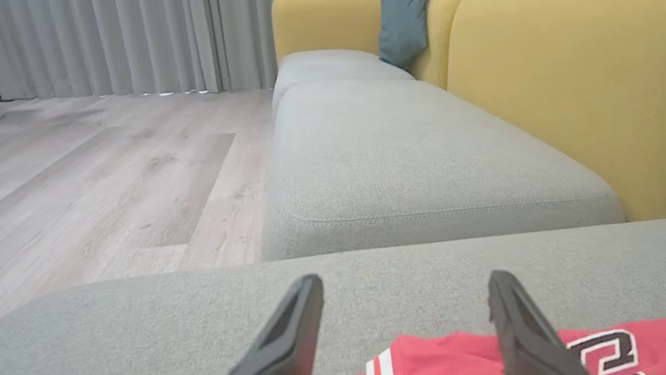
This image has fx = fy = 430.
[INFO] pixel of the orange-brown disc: can't see any orange-brown disc
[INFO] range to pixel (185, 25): 3.55 metres
